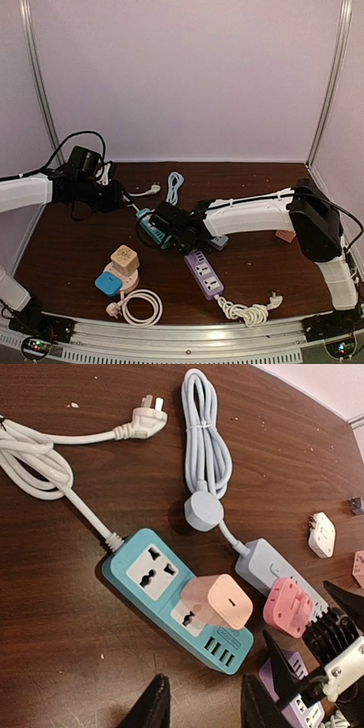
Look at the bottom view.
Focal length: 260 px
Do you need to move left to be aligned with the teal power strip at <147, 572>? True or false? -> True
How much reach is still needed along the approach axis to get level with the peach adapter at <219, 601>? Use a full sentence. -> The along-axis distance from the fingertips to the peach adapter at <219, 601> works out to 8.6 centimeters.
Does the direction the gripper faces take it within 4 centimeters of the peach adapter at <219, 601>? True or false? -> True
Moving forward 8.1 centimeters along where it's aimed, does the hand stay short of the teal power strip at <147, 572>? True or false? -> True
